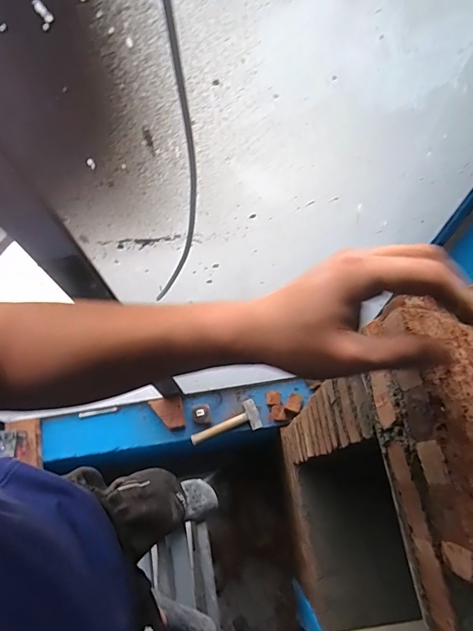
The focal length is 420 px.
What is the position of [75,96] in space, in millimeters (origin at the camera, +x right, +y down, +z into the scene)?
(-142, -193, 377)

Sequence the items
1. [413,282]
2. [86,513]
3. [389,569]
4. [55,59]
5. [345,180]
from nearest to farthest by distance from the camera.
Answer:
1. [413,282]
2. [55,59]
3. [86,513]
4. [345,180]
5. [389,569]

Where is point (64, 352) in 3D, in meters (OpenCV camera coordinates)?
(-0.123, 0.027, 0.302)

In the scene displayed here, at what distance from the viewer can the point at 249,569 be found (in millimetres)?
1796

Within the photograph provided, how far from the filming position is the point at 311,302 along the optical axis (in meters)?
0.250

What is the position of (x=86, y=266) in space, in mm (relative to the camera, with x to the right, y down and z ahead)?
(-216, -71, 610)

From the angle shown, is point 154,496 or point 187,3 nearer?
point 187,3

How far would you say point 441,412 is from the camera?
313 millimetres

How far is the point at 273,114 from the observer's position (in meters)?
0.425

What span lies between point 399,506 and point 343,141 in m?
0.386

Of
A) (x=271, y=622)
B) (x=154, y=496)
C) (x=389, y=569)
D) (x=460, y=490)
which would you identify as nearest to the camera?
(x=460, y=490)

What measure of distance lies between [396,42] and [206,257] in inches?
14.41

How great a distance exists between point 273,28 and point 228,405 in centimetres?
126.0

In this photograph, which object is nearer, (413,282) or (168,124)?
(413,282)

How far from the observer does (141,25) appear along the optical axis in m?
0.330

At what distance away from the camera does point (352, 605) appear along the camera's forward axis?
3.547 ft

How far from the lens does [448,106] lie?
0.449m

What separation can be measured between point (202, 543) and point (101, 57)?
1.240 meters

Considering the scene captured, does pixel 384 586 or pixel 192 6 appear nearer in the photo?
pixel 192 6

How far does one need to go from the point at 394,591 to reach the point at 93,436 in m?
1.029

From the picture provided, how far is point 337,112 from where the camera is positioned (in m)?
0.435

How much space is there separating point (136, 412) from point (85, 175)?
45.49 inches

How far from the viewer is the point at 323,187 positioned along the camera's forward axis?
54.2cm
